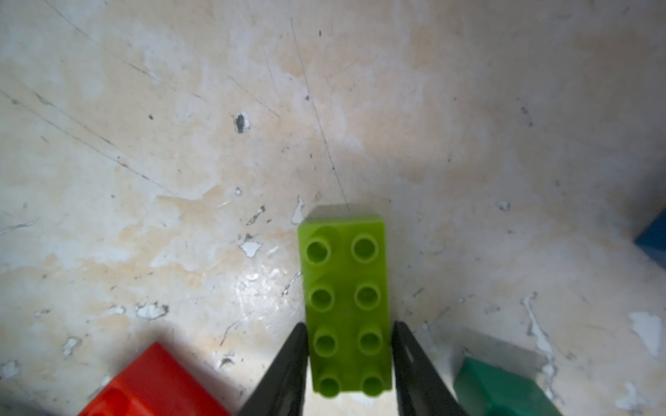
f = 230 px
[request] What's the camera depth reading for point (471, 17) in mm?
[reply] roughly 81 millimeters
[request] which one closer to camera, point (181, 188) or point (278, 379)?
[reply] point (278, 379)
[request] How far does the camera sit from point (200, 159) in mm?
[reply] roughly 91 millimeters
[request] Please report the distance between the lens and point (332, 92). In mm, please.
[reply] roughly 86 millimeters
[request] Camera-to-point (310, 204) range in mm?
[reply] roughly 91 millimeters
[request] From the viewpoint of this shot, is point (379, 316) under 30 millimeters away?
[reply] no
